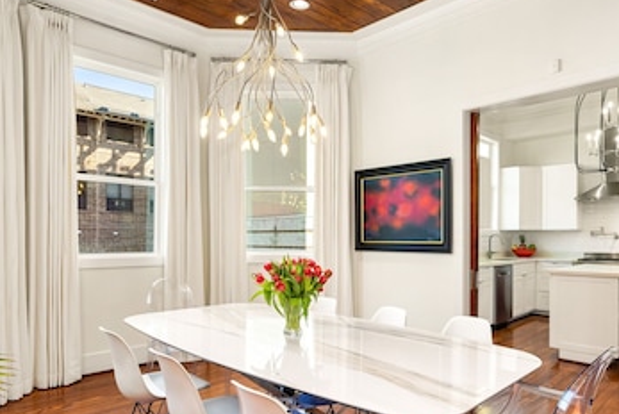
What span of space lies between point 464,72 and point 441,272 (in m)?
1.66

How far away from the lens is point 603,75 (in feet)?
10.1

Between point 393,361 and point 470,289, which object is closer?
point 393,361

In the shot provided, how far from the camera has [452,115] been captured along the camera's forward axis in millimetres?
4042

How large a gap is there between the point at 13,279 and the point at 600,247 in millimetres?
6741

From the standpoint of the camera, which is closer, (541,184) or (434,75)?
(434,75)

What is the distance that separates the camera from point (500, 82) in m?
3.68

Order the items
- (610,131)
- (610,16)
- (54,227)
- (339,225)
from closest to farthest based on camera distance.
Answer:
(610,16), (54,227), (339,225), (610,131)

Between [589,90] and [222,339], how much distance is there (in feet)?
9.55

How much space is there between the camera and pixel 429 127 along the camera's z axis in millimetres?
4235

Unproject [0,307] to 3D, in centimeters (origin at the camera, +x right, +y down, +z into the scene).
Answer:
(-209, 70, 339)

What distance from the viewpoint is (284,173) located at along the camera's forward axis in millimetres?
4892

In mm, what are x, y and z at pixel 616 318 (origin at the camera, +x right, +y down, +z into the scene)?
(2704, 986, 4030)

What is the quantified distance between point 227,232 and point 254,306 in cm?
144

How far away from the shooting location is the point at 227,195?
465cm

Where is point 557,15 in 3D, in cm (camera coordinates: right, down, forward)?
(173, -132, 336)

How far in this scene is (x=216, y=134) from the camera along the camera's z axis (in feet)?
15.6

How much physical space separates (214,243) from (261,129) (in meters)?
1.27

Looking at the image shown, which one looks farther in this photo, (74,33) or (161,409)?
(74,33)

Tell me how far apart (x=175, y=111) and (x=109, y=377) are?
236cm

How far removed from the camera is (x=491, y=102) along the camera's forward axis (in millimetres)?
3726

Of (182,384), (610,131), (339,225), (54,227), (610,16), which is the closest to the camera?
(182,384)

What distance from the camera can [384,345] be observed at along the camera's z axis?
2132mm
